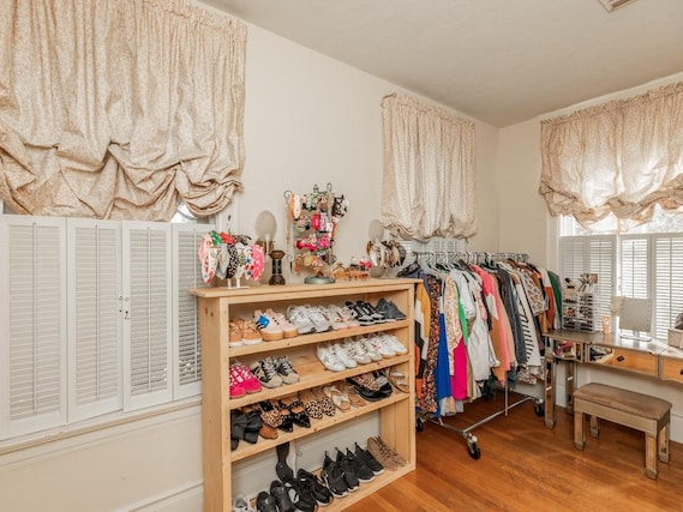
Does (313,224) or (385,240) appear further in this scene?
(385,240)

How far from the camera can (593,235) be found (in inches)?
129

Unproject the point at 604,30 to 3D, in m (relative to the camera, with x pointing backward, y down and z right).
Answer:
(-2.20, -1.41, 1.64)

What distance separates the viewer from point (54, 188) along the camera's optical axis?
1542 millimetres

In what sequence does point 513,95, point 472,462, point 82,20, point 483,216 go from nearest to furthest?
point 82,20 → point 472,462 → point 513,95 → point 483,216

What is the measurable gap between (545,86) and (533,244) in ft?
4.99

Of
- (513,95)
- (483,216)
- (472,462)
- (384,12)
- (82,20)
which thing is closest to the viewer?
(82,20)

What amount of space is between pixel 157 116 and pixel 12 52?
553mm

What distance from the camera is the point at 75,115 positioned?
1.56 metres

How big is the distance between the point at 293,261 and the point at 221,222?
52 cm

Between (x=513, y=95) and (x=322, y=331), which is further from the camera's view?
(x=513, y=95)

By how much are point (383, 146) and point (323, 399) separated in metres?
1.95

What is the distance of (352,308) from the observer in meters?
2.37

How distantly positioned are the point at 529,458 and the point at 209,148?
295 centimetres

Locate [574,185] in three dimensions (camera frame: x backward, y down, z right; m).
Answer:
(-3.33, -0.67, 2.20)

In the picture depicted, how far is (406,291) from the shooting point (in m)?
2.46

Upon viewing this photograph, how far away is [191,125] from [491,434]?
3.11 meters

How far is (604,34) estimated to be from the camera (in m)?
2.24

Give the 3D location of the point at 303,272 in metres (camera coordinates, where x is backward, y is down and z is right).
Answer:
(-2.36, 0.11, -0.26)

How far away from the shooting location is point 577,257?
133 inches

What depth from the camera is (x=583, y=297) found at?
122 inches

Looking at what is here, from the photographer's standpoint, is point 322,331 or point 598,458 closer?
point 322,331

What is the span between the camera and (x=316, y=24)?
216cm
